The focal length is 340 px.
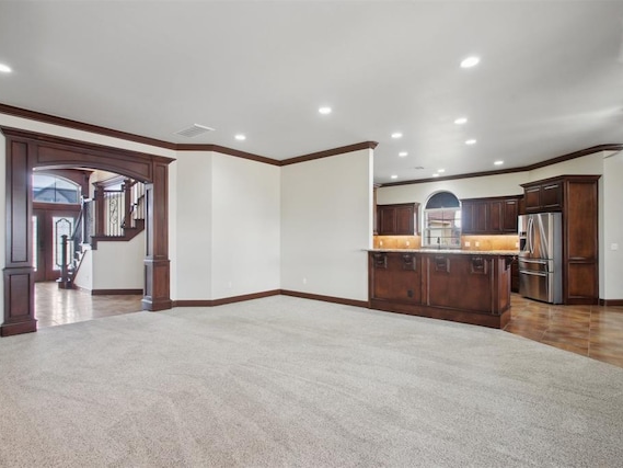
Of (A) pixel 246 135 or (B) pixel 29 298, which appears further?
(A) pixel 246 135

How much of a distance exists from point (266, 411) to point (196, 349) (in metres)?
1.72

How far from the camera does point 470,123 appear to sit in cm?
532

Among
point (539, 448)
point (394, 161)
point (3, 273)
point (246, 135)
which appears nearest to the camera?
point (539, 448)

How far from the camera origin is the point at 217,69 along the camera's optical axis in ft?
11.5

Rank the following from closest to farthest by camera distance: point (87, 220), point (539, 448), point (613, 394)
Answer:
1. point (539, 448)
2. point (613, 394)
3. point (87, 220)

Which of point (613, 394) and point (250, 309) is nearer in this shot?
point (613, 394)

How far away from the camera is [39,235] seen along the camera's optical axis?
10.1 m

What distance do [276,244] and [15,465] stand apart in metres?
5.86

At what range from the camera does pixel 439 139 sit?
6201 millimetres

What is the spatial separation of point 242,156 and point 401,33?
4471 millimetres

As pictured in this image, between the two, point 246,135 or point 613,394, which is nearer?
point 613,394

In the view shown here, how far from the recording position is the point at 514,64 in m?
3.48

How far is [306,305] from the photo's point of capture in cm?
645

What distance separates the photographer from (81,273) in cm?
861

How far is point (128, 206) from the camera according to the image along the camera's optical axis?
345 inches

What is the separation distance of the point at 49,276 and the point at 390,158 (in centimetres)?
1054

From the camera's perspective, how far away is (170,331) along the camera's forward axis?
182 inches

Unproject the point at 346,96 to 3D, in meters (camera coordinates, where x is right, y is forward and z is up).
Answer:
(0.43, 4.25, 1.70)

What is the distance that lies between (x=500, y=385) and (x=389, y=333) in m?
1.68

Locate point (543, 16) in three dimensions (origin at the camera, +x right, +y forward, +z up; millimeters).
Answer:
(1833, 2747, 1714)

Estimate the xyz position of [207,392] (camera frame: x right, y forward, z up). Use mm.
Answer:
(-861, 2781, -1312)

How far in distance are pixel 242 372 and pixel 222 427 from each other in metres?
0.95
